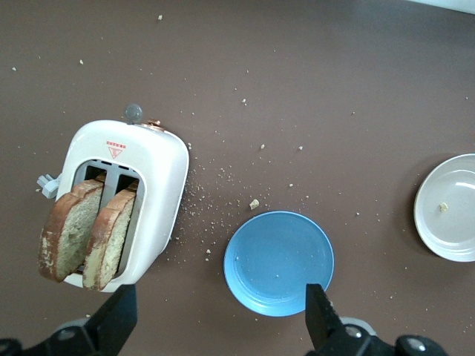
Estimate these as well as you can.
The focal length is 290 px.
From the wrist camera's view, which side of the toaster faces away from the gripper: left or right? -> left
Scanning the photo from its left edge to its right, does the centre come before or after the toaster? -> after
